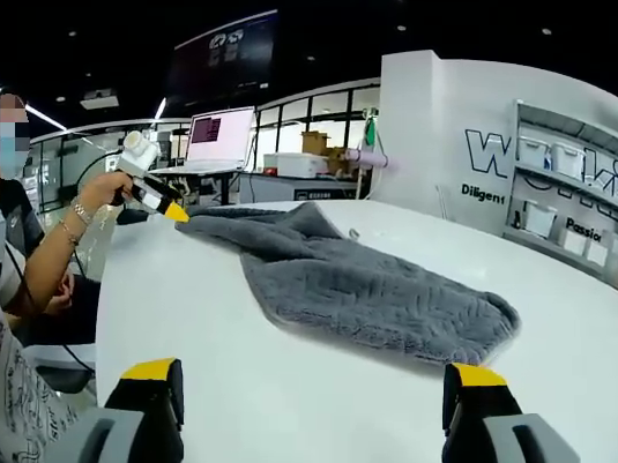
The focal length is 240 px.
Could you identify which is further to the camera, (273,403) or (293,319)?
(293,319)

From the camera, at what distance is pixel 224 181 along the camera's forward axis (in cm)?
103.5

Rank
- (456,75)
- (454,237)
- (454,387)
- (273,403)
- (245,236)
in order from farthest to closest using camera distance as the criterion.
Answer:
(456,75) → (454,237) → (245,236) → (273,403) → (454,387)

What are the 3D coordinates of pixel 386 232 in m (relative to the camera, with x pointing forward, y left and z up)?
(0.642, -0.211, -0.002)

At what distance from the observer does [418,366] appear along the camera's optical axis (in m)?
0.185

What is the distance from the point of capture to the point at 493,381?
0.063m

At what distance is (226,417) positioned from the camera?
0.407 ft

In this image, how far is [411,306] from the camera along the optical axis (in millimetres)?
263

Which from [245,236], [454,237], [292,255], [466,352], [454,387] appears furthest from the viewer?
[454,237]

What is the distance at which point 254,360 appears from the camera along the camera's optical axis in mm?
184

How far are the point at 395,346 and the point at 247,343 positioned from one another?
0.446 ft

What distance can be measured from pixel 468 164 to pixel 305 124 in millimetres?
3637

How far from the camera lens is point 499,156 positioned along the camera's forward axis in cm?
211.3

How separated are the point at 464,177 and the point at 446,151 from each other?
1.279ft

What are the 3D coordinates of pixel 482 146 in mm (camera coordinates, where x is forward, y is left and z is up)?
(2247, -2049, 1064)

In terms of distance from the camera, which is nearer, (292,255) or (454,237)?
(292,255)

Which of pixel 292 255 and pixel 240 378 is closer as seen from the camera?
pixel 240 378

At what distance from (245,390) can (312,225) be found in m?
0.368

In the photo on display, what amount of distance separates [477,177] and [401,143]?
105.5 cm

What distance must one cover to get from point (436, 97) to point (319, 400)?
330.6 cm

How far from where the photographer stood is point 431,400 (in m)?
0.144

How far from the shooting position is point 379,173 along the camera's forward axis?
3.074m

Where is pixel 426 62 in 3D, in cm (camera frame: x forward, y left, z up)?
(232.3, -149.0, 221.5)
